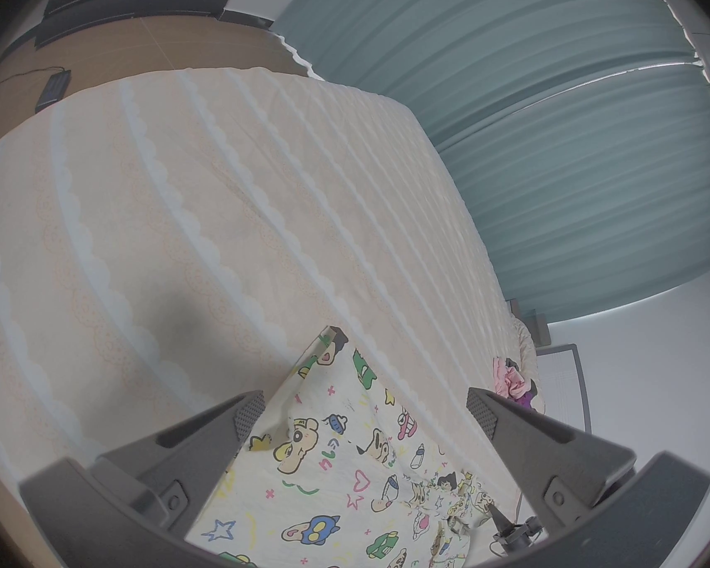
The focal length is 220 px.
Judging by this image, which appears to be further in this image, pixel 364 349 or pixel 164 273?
pixel 364 349

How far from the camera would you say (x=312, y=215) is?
9.62 inches

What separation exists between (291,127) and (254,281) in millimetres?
236

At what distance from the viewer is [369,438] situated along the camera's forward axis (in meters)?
0.199

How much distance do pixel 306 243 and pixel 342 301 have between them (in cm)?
7.3

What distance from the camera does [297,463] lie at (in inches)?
5.21

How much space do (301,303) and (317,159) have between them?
0.692ft

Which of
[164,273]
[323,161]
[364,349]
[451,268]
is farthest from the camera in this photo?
[451,268]

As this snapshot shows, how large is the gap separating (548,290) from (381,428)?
196.3 cm

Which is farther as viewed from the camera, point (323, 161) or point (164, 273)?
point (323, 161)

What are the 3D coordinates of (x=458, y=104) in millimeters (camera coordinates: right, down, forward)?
(603, -1082, 975)

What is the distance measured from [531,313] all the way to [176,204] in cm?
230.0

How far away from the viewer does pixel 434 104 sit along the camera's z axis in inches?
40.80

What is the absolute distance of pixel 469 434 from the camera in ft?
1.246

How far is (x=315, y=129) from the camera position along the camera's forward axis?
298 millimetres

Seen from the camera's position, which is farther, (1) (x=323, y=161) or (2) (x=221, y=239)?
(1) (x=323, y=161)

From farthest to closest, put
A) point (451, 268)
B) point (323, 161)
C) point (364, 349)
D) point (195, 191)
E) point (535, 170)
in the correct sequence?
point (535, 170) → point (451, 268) → point (323, 161) → point (364, 349) → point (195, 191)

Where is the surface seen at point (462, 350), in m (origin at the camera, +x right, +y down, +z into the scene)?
(0.250, 0.156, 0.456)

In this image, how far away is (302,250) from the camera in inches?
8.69

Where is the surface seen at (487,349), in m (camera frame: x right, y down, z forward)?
(0.437, 0.215, 0.623)

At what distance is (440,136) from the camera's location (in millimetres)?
1137

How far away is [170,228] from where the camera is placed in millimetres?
134

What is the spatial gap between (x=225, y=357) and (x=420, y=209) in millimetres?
500
